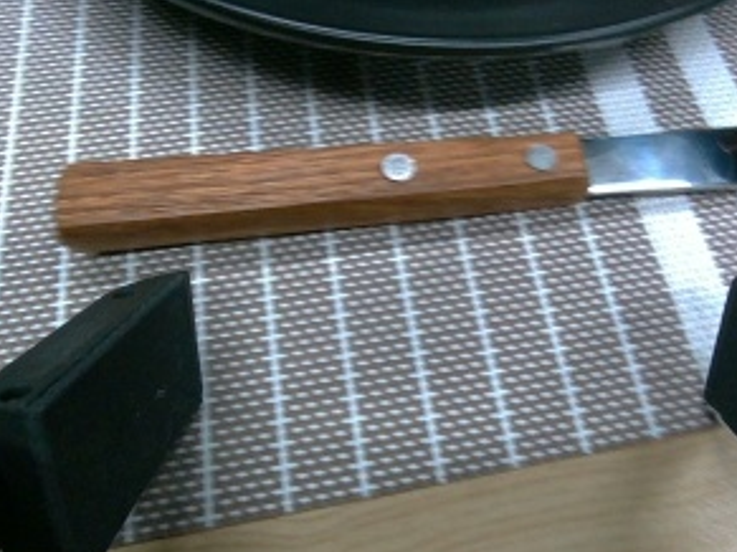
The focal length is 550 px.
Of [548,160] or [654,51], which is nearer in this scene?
[548,160]

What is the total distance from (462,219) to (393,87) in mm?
36

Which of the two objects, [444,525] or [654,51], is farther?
[654,51]

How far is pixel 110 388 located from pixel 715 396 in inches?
3.70

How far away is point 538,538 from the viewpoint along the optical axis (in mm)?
88

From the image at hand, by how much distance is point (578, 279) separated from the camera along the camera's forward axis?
0.344ft

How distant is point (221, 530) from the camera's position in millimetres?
91

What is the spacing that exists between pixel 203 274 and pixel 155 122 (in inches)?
1.53

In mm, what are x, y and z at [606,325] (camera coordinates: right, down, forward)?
(45, 9, 101)

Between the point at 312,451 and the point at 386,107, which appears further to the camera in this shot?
the point at 386,107

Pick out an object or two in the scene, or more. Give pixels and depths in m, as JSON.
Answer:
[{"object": "wooden handle", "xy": [310, 188], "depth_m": 0.102}, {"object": "striped placemat", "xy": [398, 355], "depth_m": 0.101}, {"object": "tabletop", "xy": [398, 538], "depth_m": 0.089}, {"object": "knife", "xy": [474, 173], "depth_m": 0.103}, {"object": "black plate", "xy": [436, 6], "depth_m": 0.113}]

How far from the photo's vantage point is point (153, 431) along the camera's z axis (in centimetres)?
7.5

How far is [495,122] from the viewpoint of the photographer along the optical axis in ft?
0.393

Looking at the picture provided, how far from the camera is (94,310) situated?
75mm

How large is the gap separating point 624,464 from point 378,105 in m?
0.088

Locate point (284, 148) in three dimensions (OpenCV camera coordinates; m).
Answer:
(-0.018, -0.027, 0.119)

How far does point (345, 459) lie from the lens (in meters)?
0.094

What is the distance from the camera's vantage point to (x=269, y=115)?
0.123m
